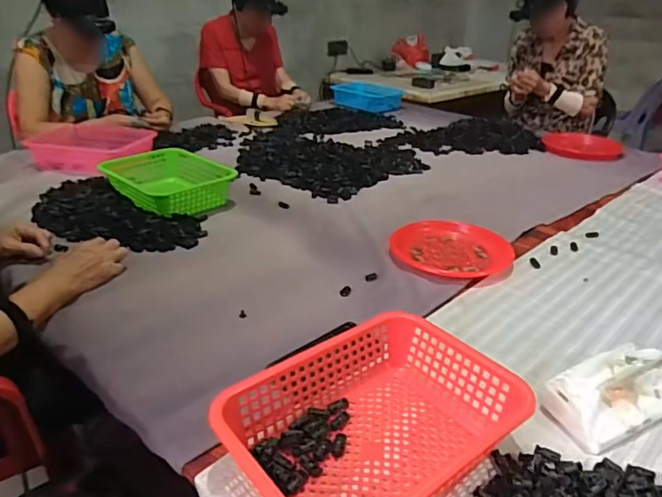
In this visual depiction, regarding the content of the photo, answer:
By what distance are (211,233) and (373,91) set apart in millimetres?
1288

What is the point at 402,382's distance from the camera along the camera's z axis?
660mm

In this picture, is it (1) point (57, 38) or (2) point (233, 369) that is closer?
(2) point (233, 369)

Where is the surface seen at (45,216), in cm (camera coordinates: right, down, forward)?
(-57.5, -6.5, 103.3)

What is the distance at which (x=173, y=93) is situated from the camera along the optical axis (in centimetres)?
244.1

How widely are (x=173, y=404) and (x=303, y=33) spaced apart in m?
2.385

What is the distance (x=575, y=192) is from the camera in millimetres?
1356

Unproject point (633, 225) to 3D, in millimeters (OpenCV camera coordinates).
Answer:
(655, -51, 1107)

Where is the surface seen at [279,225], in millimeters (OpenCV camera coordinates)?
(-106, -47, 1060)

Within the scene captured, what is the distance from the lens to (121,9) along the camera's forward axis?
7.060 ft

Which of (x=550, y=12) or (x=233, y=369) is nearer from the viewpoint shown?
(x=233, y=369)

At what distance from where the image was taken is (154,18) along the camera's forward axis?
224.4 cm

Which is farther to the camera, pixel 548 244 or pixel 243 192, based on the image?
pixel 243 192

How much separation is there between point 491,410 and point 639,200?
2.985 ft

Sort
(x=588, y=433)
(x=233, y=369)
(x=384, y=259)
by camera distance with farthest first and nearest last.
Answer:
(x=384, y=259)
(x=233, y=369)
(x=588, y=433)

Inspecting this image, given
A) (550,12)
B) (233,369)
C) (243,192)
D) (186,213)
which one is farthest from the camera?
(550,12)

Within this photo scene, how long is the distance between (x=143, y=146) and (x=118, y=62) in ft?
1.532

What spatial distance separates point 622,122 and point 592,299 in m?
2.046

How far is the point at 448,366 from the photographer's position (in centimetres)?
62.3

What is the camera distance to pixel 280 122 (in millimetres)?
1737

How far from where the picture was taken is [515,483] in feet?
1.701

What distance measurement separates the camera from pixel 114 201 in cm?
106.3

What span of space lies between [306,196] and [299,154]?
0.154 meters
